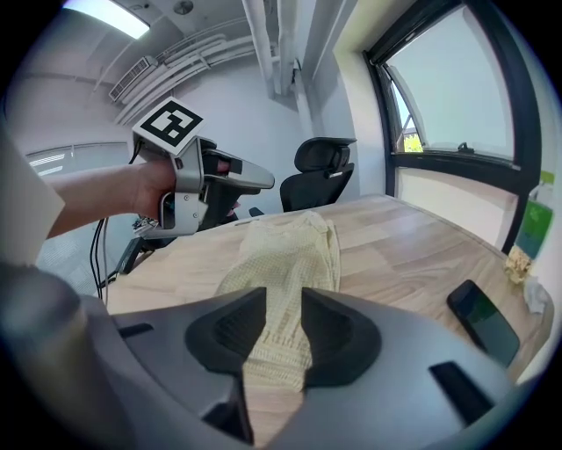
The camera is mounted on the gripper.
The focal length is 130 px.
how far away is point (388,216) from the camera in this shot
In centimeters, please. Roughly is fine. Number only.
36
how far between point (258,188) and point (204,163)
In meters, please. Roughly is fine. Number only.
0.08
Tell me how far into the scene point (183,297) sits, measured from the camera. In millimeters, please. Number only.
230
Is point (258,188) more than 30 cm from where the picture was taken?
nope
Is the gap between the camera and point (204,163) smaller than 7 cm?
nope
